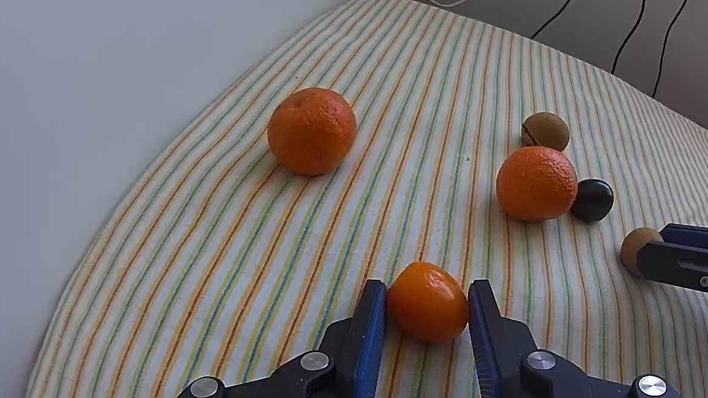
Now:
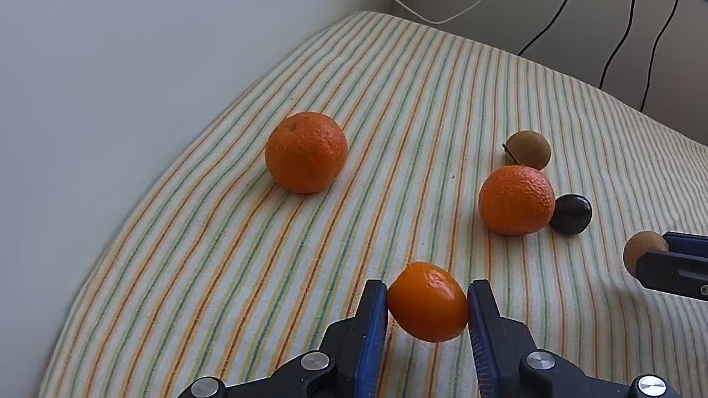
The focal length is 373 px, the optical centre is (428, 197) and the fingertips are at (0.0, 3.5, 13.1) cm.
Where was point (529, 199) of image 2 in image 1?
[551, 182]
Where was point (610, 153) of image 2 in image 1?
[627, 139]
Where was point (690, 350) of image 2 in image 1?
out of view
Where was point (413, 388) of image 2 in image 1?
[429, 386]
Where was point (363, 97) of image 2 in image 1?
[371, 77]
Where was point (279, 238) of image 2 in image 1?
[282, 222]
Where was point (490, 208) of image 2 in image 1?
[509, 192]
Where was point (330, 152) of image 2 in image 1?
[338, 130]
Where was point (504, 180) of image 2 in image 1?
[525, 161]
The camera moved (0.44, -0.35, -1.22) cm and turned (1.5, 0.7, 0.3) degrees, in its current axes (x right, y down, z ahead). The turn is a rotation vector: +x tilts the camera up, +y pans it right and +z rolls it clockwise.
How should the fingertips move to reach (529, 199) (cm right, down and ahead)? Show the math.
Same point in image 1: (551, 182)
Lens distortion: too large to triangulate
Depth ≈ 16.8 cm
Right of the camera = (x - centre x) * depth / focal length = (529 - 428) * 16.8 / 373 = 4.5 cm
Down from the camera = (y - centre y) * depth / focal length = (199 - 197) * 16.8 / 373 = 0.1 cm
From the fingertips = (right, down, depth) - fingertips = (4.5, 0.1, 16.8) - (0.0, 3.5, 13.1) = (4.5, -3.4, 3.7) cm
If I closed now, would that point be between the fingertips? no
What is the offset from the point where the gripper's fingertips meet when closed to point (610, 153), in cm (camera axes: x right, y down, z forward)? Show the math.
Same point in image 1: (627, 139)
Lens distortion: too large to triangulate
Depth ≈ 26.6 cm
Right of the camera ≈ 14.3 cm
Down from the camera ≈ -3.4 cm
From the fingertips = (right, down, depth) - fingertips = (14.3, -3.4, 26.6) - (0.0, 3.5, 13.1) = (14.3, -6.9, 13.5) cm
If I closed now, would that point be between the fingertips? no
